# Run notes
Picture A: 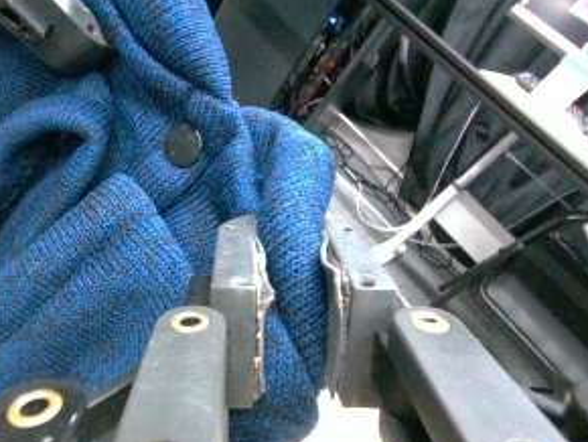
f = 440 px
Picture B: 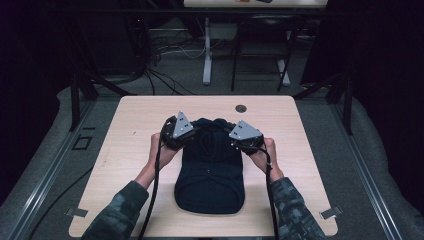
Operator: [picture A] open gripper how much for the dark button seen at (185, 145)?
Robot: 0.4 inches
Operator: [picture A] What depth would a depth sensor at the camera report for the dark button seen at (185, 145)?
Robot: 5.1 inches
